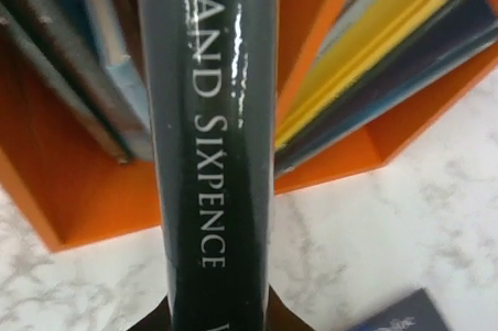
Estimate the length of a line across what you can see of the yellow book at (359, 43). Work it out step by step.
Physical span ≈ 3.1 cm
Edge pixels: (348, 30), (376, 62)
Span in pixels = √((376 − 348)² + (62 − 30)²) = 43 px
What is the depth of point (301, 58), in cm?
21.7
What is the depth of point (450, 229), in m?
0.447
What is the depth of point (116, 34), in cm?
18.4
